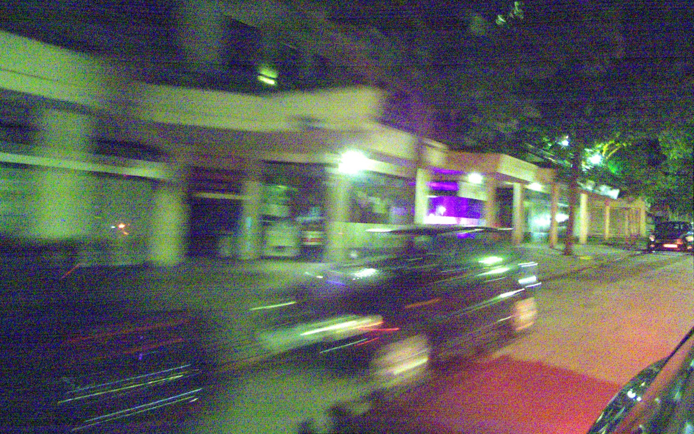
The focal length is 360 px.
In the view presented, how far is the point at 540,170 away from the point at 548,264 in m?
6.51

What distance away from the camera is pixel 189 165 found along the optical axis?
32.0 ft

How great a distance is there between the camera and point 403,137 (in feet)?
27.9

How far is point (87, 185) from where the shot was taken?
6.42 meters

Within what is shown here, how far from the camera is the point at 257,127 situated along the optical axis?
6.69 meters

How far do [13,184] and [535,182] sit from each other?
17735 mm

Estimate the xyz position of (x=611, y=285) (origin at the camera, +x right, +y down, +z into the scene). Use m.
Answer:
(5.93, 1.54, 7.92)

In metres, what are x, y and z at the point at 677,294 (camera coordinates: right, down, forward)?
(6.49, 1.53, 6.95)

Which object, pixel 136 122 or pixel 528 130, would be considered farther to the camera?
pixel 528 130

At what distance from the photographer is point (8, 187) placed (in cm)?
578

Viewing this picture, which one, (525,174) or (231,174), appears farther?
(525,174)

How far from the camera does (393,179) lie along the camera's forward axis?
11.6m

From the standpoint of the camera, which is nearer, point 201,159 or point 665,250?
point 201,159

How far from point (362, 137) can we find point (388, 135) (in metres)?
0.77

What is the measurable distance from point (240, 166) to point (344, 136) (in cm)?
425

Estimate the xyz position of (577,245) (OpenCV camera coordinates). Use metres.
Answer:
(10.87, 1.47, 16.59)

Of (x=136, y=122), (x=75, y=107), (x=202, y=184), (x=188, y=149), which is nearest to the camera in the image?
(x=75, y=107)

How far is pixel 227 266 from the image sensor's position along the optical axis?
822 centimetres

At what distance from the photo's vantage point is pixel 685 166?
34954mm

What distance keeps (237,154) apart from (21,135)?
458cm

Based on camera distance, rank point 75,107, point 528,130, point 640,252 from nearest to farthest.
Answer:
point 75,107, point 640,252, point 528,130

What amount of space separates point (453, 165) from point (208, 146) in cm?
757

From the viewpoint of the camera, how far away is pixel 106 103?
5131mm
